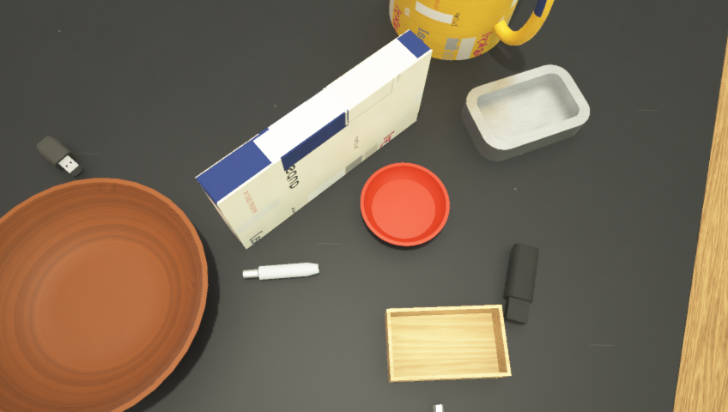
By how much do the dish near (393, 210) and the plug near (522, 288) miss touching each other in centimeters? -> 5 cm
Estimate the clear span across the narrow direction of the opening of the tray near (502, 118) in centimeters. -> 4 cm
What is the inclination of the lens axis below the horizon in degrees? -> 69°
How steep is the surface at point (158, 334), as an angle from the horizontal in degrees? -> 26°
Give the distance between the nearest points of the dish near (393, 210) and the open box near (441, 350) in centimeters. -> 4 cm
